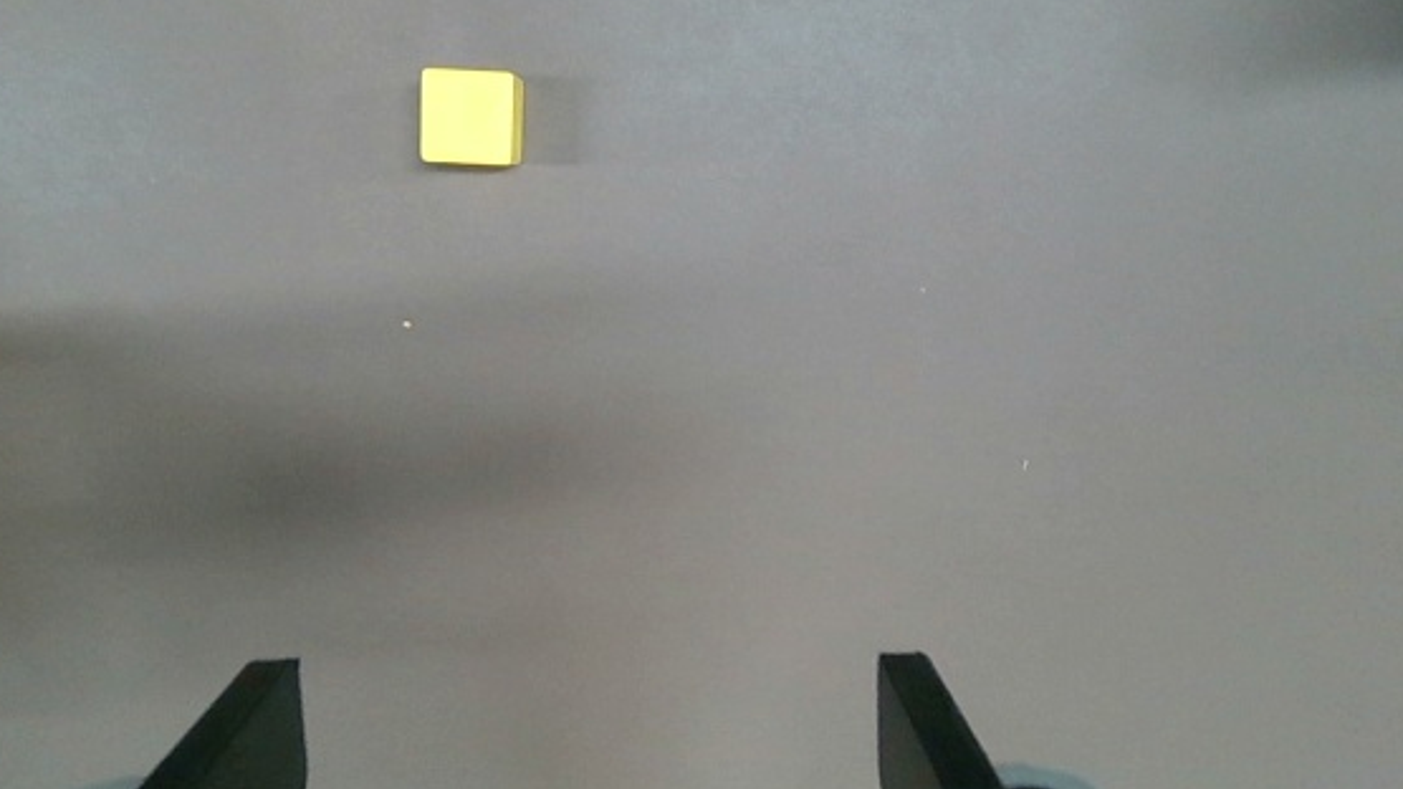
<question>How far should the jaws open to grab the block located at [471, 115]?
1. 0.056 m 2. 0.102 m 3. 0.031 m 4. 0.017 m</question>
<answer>1. 0.056 m</answer>
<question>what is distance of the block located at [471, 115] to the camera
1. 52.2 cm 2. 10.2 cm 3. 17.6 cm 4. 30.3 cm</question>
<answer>1. 52.2 cm</answer>
